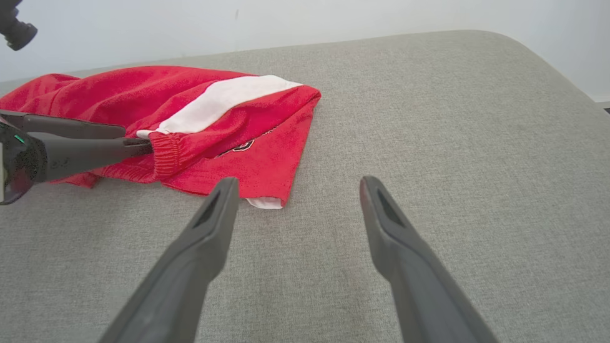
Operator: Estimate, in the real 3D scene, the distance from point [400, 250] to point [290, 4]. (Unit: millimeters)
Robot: ~543 millimeters
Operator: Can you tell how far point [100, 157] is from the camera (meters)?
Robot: ~0.194 meters
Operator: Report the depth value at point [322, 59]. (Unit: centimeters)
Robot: ~38.8 centimeters
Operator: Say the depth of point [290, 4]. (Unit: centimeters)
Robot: ~52.0 centimeters
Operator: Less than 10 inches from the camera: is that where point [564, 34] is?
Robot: nope
